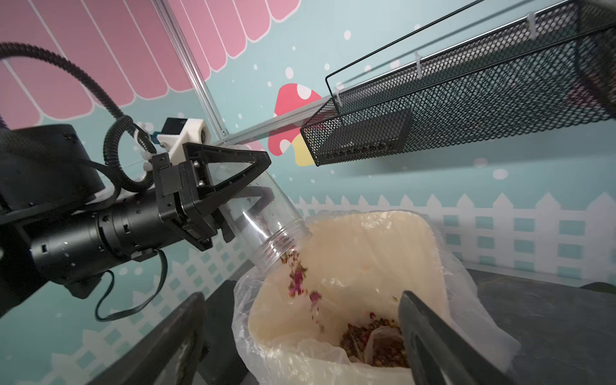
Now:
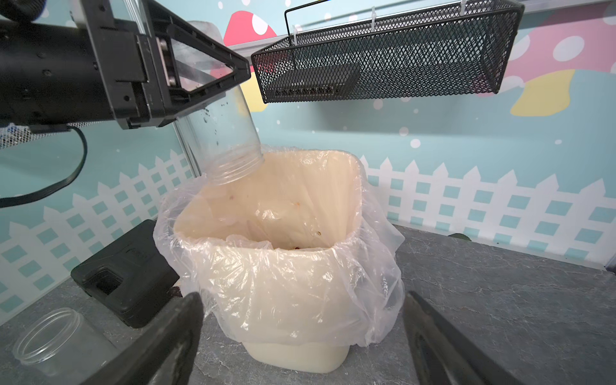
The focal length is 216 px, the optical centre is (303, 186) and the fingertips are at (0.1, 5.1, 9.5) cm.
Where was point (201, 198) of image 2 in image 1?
[269, 285]
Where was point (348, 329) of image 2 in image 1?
out of view
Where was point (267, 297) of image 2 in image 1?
out of view
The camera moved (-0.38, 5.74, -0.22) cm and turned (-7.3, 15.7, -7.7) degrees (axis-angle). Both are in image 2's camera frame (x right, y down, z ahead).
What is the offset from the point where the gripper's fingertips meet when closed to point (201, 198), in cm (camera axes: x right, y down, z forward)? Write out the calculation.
In image 1: (269, 285)
Lens distortion: small, but non-square pixels can throw off triangulation
Estimated depth ~ 26.9 cm
Right of the camera = (x - centre x) * depth / focal length = (201 - 303) * 26.9 / 216 = -12.7 cm
Down from the camera = (y - centre y) * depth / focal length = (198 - 186) * 26.9 / 216 = 1.5 cm
From the fingertips = (right, down, depth) - fingertips = (-12.7, 1.5, 26.9) - (0.1, 5.1, 9.5) = (-12.8, -3.6, 17.4) cm
Between the fingers? no
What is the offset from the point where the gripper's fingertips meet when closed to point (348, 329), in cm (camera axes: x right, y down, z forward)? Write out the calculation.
In image 1: out of view, so can't triangulate
Estimated depth ~ 17.6 cm
Right of the camera ~ 3.7 cm
Down from the camera ~ 10.9 cm
From the fingertips = (right, down, depth) - fingertips = (3.7, 10.9, 17.6) - (0.1, 5.1, 9.5) = (3.6, 5.8, 8.1) cm
Between the fingers? no
